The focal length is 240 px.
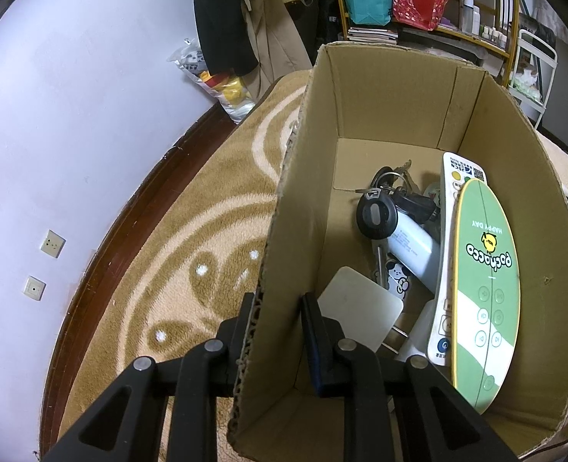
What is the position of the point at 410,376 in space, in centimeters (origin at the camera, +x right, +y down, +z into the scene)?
(4.0, 4.5, 5.6)

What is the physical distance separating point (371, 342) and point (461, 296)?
5.9cm

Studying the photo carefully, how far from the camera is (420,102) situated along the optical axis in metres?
0.162

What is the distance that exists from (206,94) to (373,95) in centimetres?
103.1

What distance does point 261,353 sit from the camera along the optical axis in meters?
0.073

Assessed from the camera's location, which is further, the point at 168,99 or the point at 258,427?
the point at 168,99

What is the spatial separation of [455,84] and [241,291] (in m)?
0.257

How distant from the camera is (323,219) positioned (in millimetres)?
172

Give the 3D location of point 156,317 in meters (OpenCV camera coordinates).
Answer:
(-0.123, 0.083, 0.195)

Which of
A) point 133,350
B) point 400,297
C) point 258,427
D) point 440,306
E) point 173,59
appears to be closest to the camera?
point 258,427

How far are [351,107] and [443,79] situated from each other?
3.64 inches

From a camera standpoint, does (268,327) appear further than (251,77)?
No

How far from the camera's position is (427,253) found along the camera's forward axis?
129 millimetres

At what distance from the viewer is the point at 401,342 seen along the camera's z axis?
0.441ft

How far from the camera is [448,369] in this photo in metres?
0.082

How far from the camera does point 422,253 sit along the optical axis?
131 mm

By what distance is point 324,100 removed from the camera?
0.143 meters

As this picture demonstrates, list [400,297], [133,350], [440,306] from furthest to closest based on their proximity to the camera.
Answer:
[133,350] → [400,297] → [440,306]

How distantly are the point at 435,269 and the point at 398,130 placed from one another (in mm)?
144

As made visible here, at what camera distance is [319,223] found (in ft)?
0.505

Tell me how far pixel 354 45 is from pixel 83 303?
1.192m

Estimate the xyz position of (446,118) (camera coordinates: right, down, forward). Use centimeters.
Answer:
(15.1, -10.6, 16.4)
